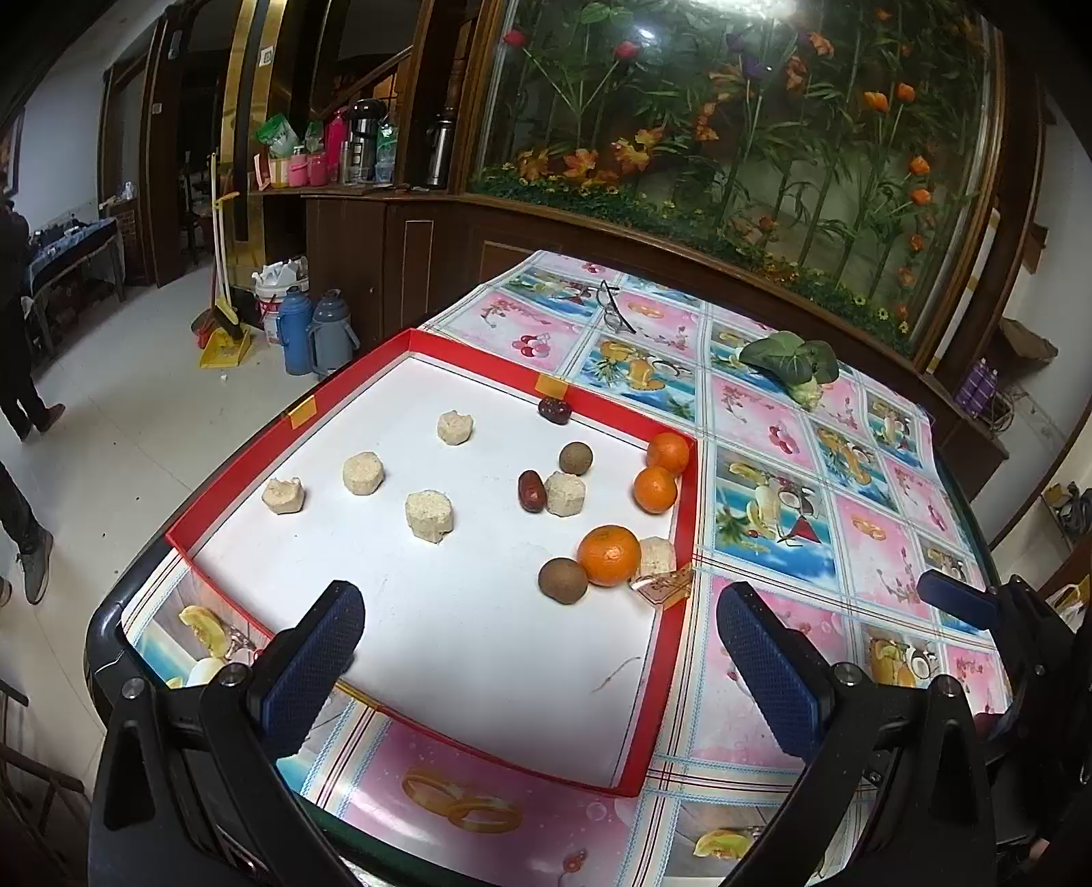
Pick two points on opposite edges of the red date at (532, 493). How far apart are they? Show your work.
Real size ≈ 2.6 cm
Edges: (532, 470), (532, 513)
Size in pixels = 513 - 470 = 43 px
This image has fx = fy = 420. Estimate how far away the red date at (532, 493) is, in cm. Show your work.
Distance = focal length * real size / size in pixels = 420 * 2.6 / 43 = 25.4 cm
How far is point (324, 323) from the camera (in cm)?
127.3
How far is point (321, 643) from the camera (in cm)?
7.8
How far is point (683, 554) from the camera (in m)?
0.23
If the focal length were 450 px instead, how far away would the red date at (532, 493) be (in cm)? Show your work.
Distance = focal length * real size / size in pixels = 450 * 2.6 / 43 = 27.2 cm
